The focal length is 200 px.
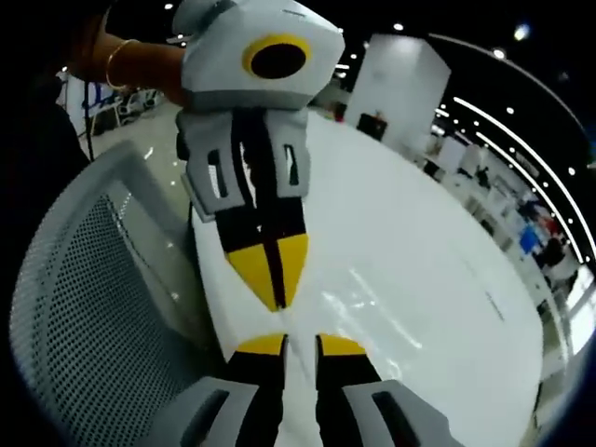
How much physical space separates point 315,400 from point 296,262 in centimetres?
14.8

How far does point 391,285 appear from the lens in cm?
27.9

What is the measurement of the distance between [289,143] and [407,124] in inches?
107.30

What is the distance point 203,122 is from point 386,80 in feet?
8.779

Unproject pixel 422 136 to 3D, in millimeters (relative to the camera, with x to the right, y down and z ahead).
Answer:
(1558, -1274, 1886)

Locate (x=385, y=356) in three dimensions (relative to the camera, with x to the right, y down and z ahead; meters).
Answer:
(0.106, 0.145, 0.193)

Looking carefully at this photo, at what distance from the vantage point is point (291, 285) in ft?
0.402

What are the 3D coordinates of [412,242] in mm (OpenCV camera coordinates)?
(250, 11, 384)

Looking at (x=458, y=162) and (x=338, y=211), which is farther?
(x=458, y=162)

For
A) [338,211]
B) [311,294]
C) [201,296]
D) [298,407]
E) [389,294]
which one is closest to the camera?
[298,407]

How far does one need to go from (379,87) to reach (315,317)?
2689 mm

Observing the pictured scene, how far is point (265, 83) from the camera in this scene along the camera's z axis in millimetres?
73

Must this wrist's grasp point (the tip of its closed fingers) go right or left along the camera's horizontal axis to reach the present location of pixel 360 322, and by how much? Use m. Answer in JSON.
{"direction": "right", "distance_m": 0.067}

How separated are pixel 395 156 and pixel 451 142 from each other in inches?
54.83

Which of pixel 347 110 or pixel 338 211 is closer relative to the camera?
pixel 338 211

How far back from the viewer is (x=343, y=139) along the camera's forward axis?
0.922 meters

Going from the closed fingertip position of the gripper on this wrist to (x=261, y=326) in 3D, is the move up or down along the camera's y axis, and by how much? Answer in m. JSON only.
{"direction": "down", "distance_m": 0.039}

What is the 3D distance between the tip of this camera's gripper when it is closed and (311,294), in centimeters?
11.1

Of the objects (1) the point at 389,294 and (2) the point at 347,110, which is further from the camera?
(2) the point at 347,110

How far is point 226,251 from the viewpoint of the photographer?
10.2 cm

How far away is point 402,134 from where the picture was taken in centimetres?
207.1

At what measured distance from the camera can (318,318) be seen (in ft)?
0.705

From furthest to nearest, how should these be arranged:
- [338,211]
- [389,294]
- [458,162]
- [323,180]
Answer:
1. [458,162]
2. [323,180]
3. [338,211]
4. [389,294]

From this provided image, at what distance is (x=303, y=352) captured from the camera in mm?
182

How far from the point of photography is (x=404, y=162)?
1011 mm

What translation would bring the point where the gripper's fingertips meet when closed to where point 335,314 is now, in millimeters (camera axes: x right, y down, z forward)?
(34, 38, 97)

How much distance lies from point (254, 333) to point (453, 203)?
107.1cm
